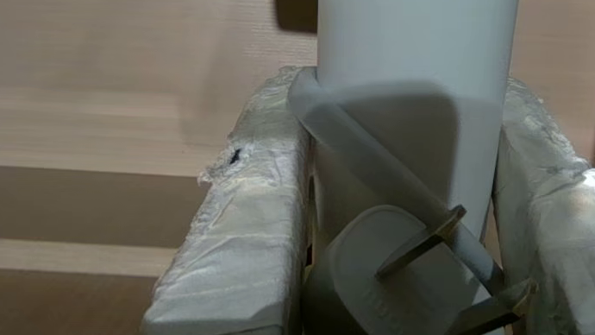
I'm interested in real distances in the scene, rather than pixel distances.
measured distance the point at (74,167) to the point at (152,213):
9.2 cm
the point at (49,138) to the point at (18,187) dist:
4.4 cm
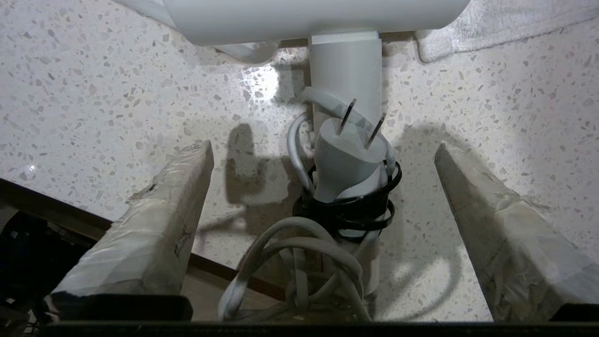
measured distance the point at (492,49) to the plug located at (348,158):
13.0 cm
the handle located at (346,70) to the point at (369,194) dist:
6.4 cm
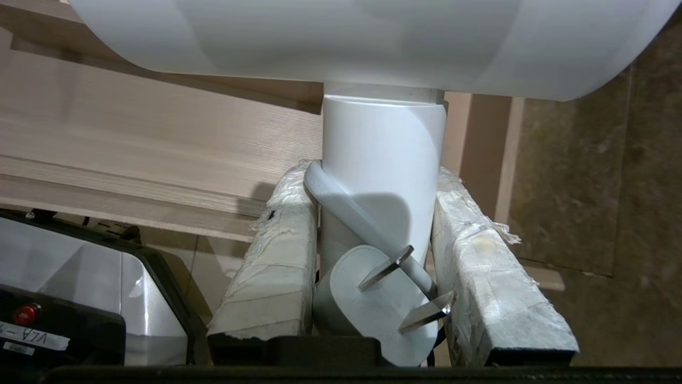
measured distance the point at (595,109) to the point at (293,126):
42.9 cm
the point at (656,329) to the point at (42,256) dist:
76.0 cm
